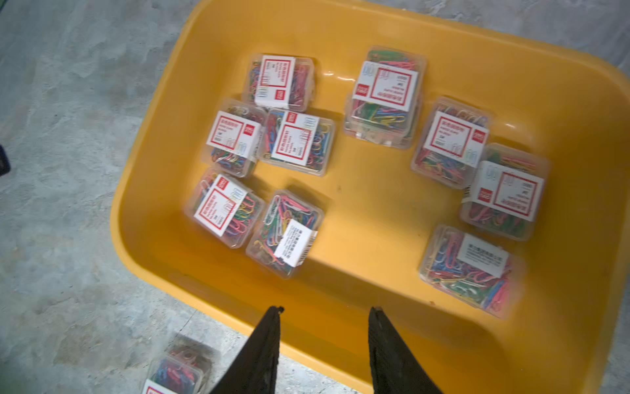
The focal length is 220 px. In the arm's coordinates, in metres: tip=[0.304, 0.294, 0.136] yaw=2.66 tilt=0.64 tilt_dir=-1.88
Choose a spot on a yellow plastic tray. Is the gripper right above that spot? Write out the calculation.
Yellow plastic tray: pixel (554, 95)
Going straight down, the gripper lands at: (337, 271)
Error right in the image ≈ 0.176 m
Error up in the image ≈ 0.138 m
Image right, in the arm's axes = (cos(yaw), sin(yaw)) = (cos(2.66), sin(2.66)) = (-0.886, 0.463)
Image up, in the arm's axes = (-sin(yaw), cos(yaw)) = (-0.463, -0.886)
Move = error right × image right + error up × image up = 0.176 × (-0.886, 0.463) + 0.138 × (-0.463, -0.886) = (-0.220, -0.041) m
New position = tip + move = (0.304, 0.294) + (-0.220, -0.041) = (0.084, 0.253) m
Distance to move = √((-0.220)² + (-0.041)²) = 0.224 m
Lined up (within 0.02 m)? 0.224 ≥ 0.02, so no
